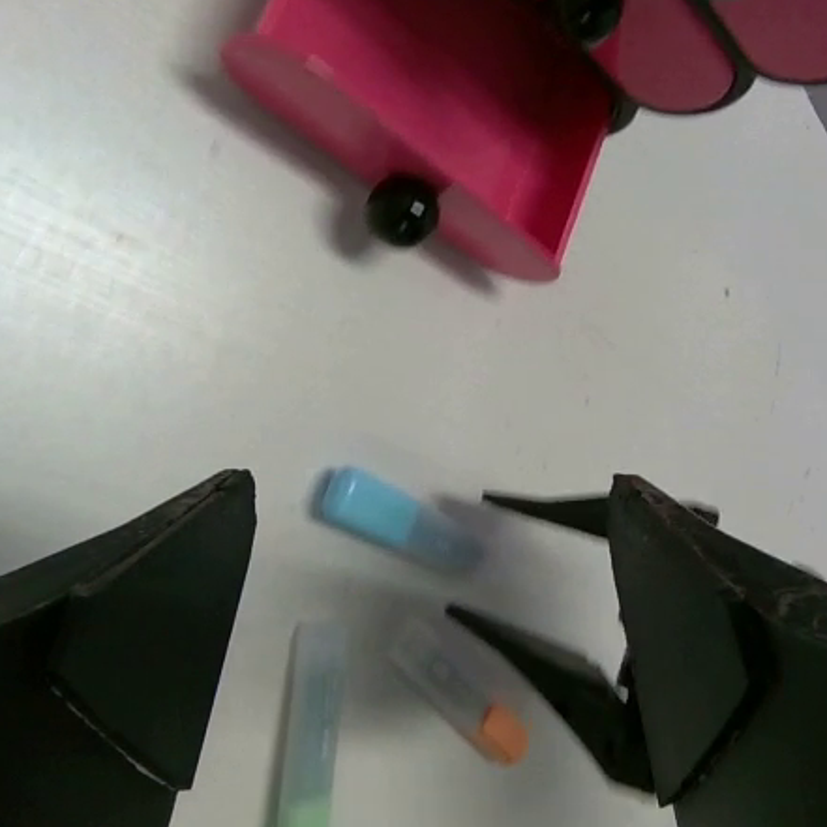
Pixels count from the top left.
What's the depth of the orange-tipped stick @ x=466, y=691 in this frame? Answer: Around 370mm.
Not the length, the width: how wide is the blue stick @ x=394, y=518? Answer: Around 24mm.
Could you estimate how far the blue stick @ x=394, y=518 is from the camera? Answer: Around 327mm.
